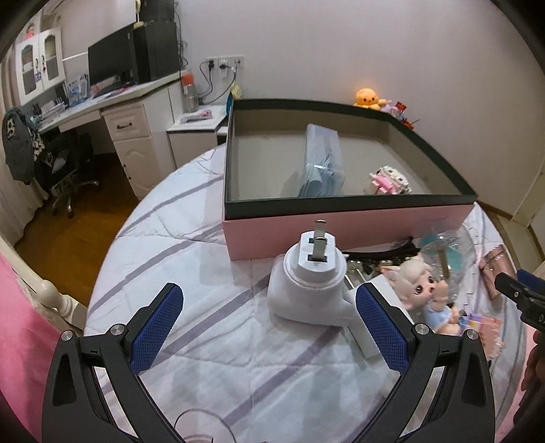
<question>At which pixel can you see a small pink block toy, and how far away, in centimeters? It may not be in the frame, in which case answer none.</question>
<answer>(387,183), 19.5 cm</answer>
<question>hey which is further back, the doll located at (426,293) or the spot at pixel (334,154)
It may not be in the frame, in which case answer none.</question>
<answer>The spot at pixel (334,154) is further away.</answer>
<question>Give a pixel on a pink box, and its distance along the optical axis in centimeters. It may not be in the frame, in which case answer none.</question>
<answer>(347,224), 14.7 cm</answer>
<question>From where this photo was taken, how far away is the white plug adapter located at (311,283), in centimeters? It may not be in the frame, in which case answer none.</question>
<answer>About 10.8 cm from the camera.</answer>
